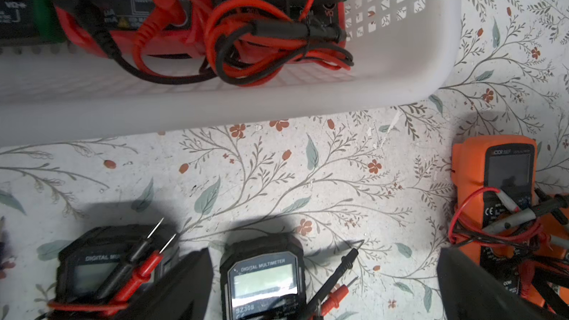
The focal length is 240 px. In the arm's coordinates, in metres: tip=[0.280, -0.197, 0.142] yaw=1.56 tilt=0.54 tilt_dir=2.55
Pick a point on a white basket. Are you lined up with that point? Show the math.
White basket: at (44, 104)
Spot straight below the gripper: (276, 181)
Gap right in the picture ≈ -0.096 m
Gap up in the picture ≈ 0.057 m
Picture right, in the arm's axes = (cos(yaw), sin(yaw)) = (cos(1.56), sin(1.56)) = (0.011, 1.000)
Picture up, in the arm's axes = (-sin(yaw), cos(yaw)) = (-1.000, 0.011)
Move = gap right × picture right + gap up × picture up = -0.096 × (0.011, 1.000) + 0.057 × (-1.000, 0.011) = (-0.058, -0.095) m
New position = tip + move = (0.280, -0.197) + (-0.058, -0.095) = (0.222, -0.292) m
Distance to move = √((-0.058)² + (-0.095)²) = 0.111 m
Lined up (within 0.02 m)? 0.111 ≥ 0.02, so no
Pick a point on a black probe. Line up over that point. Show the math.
Black probe: at (128, 264)
Spot straight below the gripper: (276, 181)
Gap right in the picture ≈ -0.099 m
Gap up in the picture ≈ -0.034 m
Picture right, in the arm's axes = (cos(yaw), sin(yaw)) = (cos(1.56), sin(1.56)) = (0.011, 1.000)
Picture up, in the arm's axes = (-sin(yaw), cos(yaw)) = (-1.000, 0.011)
Move = gap right × picture right + gap up × picture up = -0.099 × (0.011, 1.000) + (-0.034) × (-1.000, 0.011) = (0.033, -0.099) m
New position = tip + move = (0.280, -0.197) + (0.033, -0.099) = (0.313, -0.296) m
Distance to move = √(0.033² + (-0.099)²) = 0.104 m
Lined up already (within 0.02 m)? 0.104 ≥ 0.02, so no
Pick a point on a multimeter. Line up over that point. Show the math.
Multimeter: at (262, 265)
Spot straight below the gripper: (276, 181)
Gap right in the picture ≈ -0.014 m
Gap up in the picture ≈ -0.054 m
Picture right, in the arm's axes = (cos(yaw), sin(yaw)) = (cos(1.56), sin(1.56)) = (0.011, 1.000)
Picture up, in the arm's axes = (-sin(yaw), cos(yaw)) = (-1.000, 0.011)
Move = gap right × picture right + gap up × picture up = -0.014 × (0.011, 1.000) + (-0.054) × (-1.000, 0.011) = (0.054, -0.015) m
New position = tip + move = (0.280, -0.197) + (0.054, -0.015) = (0.334, -0.212) m
Distance to move = √(0.054² + (-0.015)²) = 0.056 m
Lined up already (within 0.02 m)? 0.056 ≥ 0.02, so no
